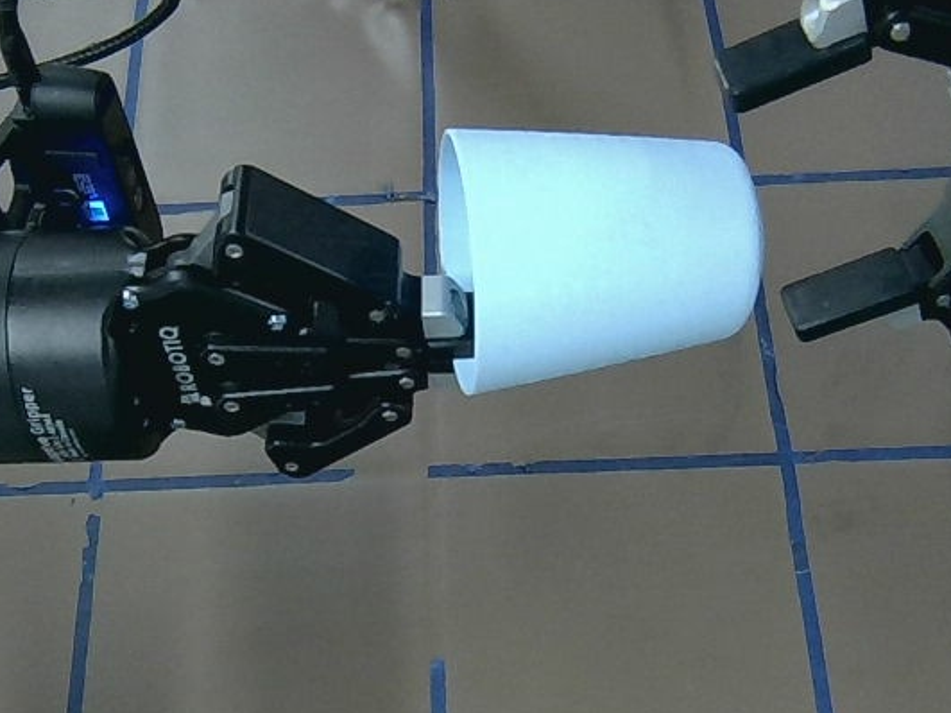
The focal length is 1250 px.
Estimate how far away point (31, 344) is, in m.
0.372
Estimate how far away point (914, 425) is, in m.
0.874
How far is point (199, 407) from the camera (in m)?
0.418
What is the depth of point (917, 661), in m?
0.807
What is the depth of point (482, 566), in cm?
85.4
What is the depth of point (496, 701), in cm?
81.4
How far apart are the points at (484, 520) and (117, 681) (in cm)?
27.1
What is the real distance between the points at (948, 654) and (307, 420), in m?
0.552
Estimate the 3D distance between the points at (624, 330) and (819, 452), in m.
0.566
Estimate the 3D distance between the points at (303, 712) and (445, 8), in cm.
60.5
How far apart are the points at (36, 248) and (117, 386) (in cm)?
5.2
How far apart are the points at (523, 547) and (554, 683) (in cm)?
9.9
